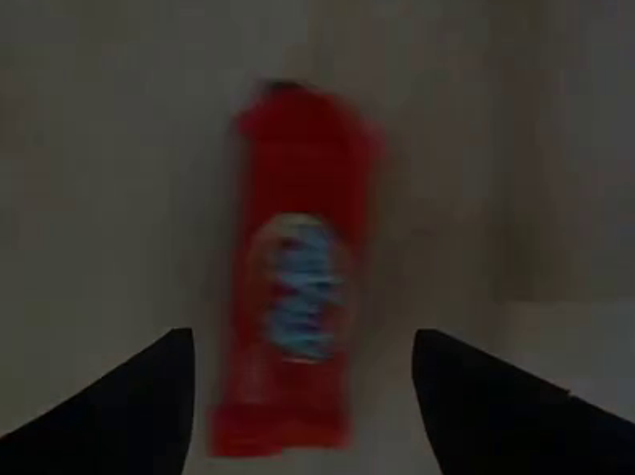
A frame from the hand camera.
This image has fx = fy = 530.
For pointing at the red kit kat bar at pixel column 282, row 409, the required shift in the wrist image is down.
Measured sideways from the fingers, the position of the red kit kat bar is 0.2 in left.
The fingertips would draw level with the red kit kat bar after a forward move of 0.6 in.
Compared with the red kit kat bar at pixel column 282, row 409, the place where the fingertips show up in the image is higher.
